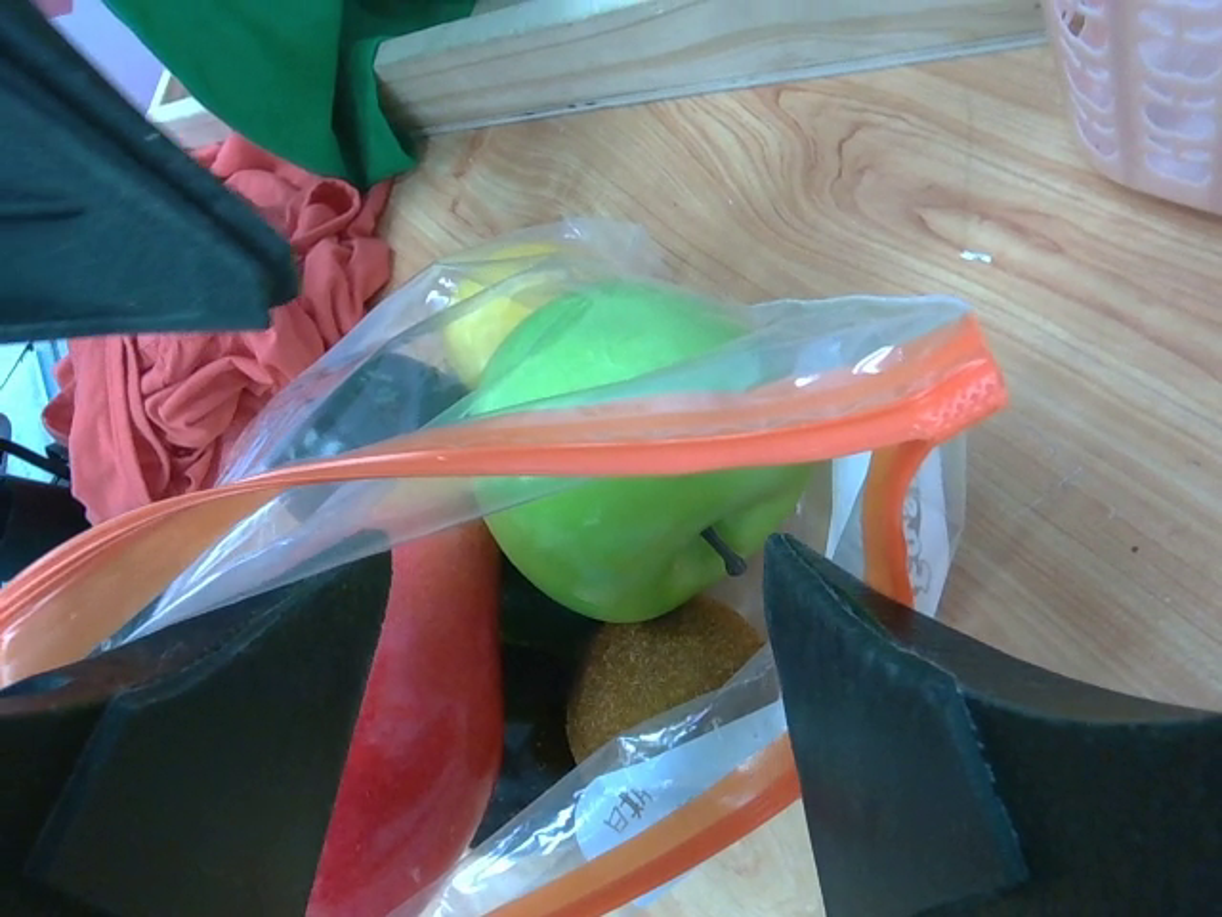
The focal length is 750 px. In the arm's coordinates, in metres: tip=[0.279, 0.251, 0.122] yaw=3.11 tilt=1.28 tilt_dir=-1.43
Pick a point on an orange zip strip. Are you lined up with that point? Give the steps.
Orange zip strip: at (631, 449)
Going straight down, the gripper lands at: (621, 569)
Offset right in the picture ≈ 0.029 m
Offset up in the picture ≈ 0.006 m
Picture right, in the arm's axes = (cos(yaw), sin(yaw)) = (cos(3.11), sin(3.11)) = (-1.000, 0.032)
Picture up, in the arm's axes = (-sin(yaw), cos(yaw)) = (-0.032, -1.000)
Move = offset right × picture right + offset up × picture up = 0.029 × (-1.000, 0.032) + 0.006 × (-0.032, -1.000) = (-0.029, -0.005) m
Goal = tip + move = (0.279, 0.251) + (-0.029, -0.005) = (0.250, 0.246) m
Length of the move = √((-0.029)² + (-0.005)²) = 0.029 m
Lined up (within 0.02 m)? 0.029 ≥ 0.02, so no
